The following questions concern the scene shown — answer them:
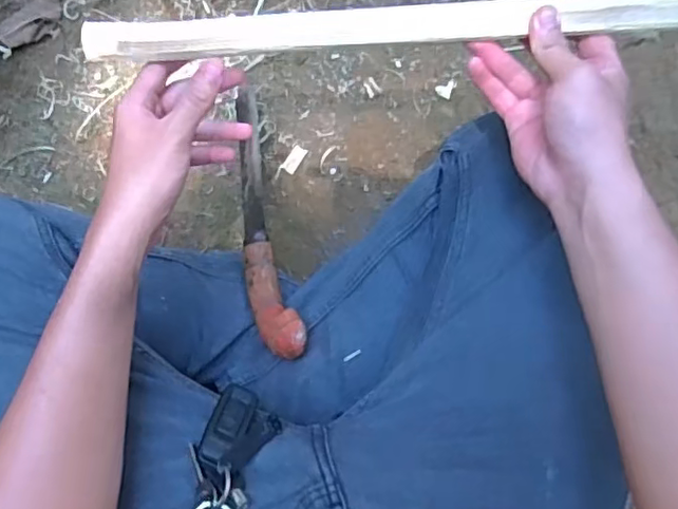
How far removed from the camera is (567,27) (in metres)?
0.466

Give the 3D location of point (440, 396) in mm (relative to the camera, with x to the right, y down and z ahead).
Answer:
(74, 105, 497)

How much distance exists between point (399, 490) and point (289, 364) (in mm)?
162

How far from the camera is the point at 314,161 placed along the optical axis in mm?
775

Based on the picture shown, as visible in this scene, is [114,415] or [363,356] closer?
[114,415]

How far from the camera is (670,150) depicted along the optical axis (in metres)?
0.844

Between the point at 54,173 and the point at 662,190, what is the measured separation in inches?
28.67

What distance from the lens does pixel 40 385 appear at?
1.218 feet

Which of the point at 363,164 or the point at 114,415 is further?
the point at 363,164

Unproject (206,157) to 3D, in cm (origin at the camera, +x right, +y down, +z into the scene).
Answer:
(-10.5, -7.6, 49.5)

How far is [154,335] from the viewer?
545 mm

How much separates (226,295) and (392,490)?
239mm

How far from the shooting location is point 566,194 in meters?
0.435

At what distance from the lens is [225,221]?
0.739 m

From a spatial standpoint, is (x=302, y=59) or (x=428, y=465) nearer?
(x=428, y=465)

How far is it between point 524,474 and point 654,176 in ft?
1.681

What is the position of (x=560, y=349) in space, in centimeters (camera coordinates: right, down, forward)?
(16.1, 6.9, 50.1)

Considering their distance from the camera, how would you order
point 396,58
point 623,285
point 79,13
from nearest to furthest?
point 623,285 < point 79,13 < point 396,58

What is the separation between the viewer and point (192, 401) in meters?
0.485

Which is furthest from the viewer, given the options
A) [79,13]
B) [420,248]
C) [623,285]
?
[79,13]

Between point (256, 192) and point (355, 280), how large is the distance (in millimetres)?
162

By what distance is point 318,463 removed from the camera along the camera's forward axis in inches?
18.27

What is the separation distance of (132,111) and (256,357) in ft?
0.875
